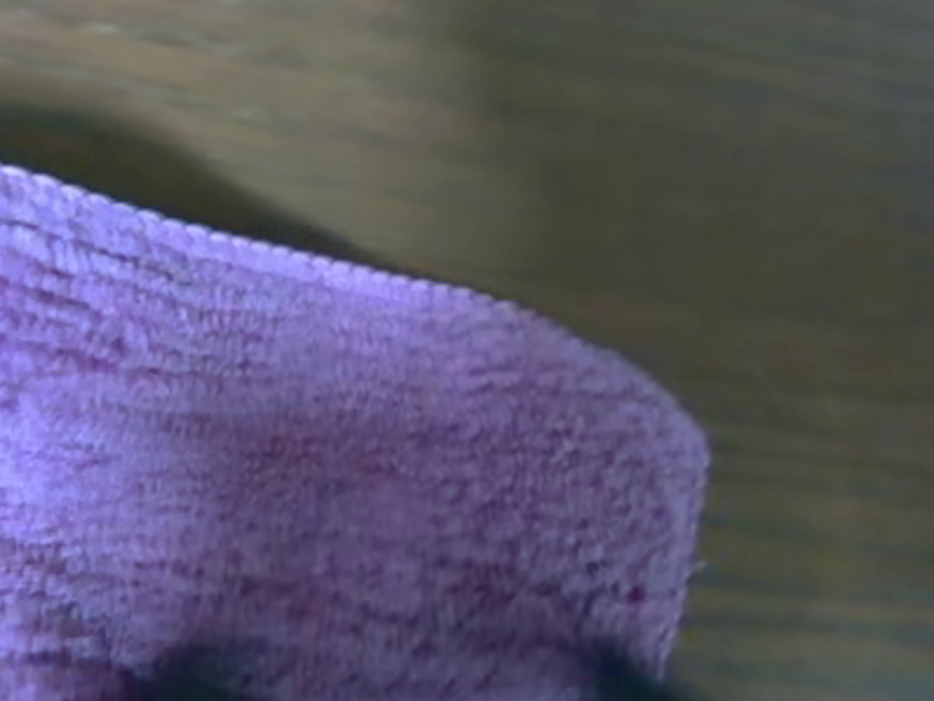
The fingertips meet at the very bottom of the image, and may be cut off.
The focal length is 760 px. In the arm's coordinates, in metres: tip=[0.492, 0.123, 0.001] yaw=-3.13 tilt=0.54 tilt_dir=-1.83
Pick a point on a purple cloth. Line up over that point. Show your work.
Purple cloth: at (62, 434)
Spot straight below the gripper: (382, 692)
Offset right in the picture ≈ -0.040 m
Offset up in the picture ≈ 0.032 m
Picture right, in the arm's axes = (cos(yaw), sin(yaw)) = (cos(-3.13), sin(-3.13)) = (-1.000, -0.012)
Picture up, in the arm's axes = (-sin(yaw), cos(yaw)) = (0.012, -1.000)
Move = offset right * picture right + offset up * picture up = -0.040 * (-1.000, -0.012) + 0.032 * (0.012, -1.000) = (0.040, -0.032) m
Goal = tip + move = (0.492, 0.123) + (0.040, -0.032) = (0.532, 0.091) m
Distance to move = sqrt(0.040^2 + (-0.032)^2) = 0.051 m
Already lined up (within 0.02 m)? 0.051 >= 0.02, so no
